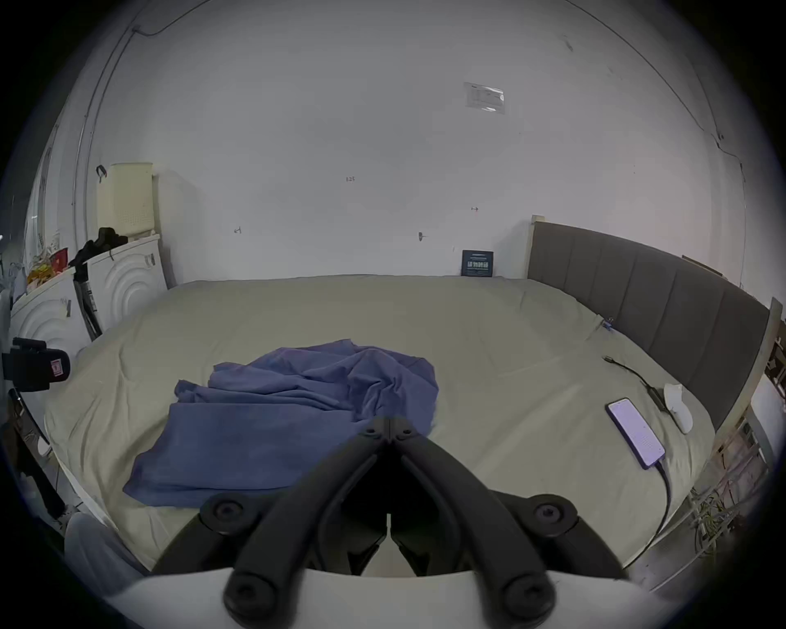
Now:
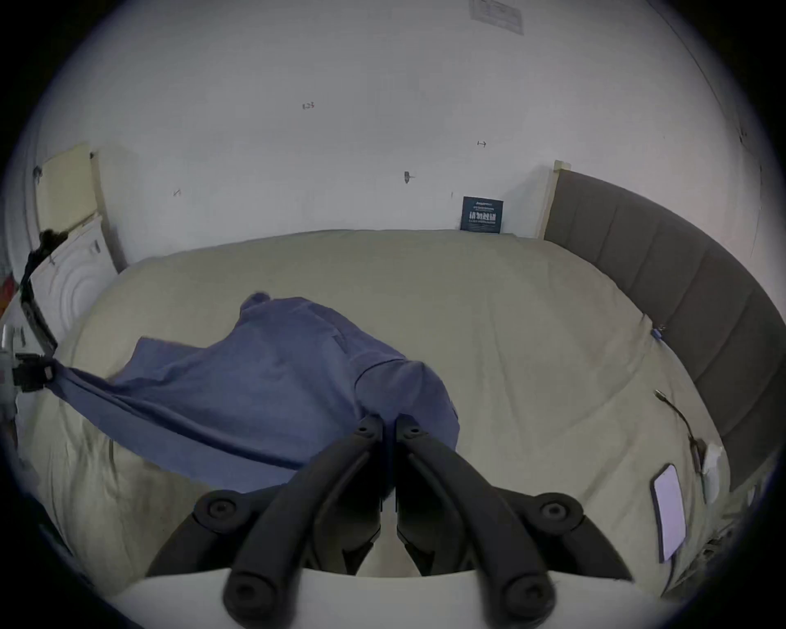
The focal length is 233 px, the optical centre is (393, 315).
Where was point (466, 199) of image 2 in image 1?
[464, 252]
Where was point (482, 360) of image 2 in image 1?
[469, 336]
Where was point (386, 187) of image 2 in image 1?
[405, 244]
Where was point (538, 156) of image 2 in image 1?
[519, 213]
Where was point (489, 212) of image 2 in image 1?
[483, 261]
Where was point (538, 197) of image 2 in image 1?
[521, 245]
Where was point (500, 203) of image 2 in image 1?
[491, 253]
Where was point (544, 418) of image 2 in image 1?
[508, 361]
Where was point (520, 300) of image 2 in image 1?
[497, 311]
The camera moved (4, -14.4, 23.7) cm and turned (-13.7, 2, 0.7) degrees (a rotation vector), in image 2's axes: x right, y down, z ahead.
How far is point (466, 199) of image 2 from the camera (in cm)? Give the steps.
In image 1: (464, 252)
Lens distortion: too large to triangulate
Depth ~ 80.0 cm
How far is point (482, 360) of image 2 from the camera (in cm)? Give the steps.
In image 1: (469, 336)
Lens distortion: small
Corrected for the turn = (469, 336) rotated by (13.7, -2, -0.7) degrees = (461, 279)
Disparity in y = 279 - 360 = -81 px
Pixels from centre = 279 - 315 = -36 px
Depth = (focal length * move down - pixels from centre * move ahead) / disparity = (233 * (-14.4) - (-36) * 23.7) / (-81) = (-3355.2 - (-853.2)) / (-81) = -2502 / (-81) = 30.9 cm
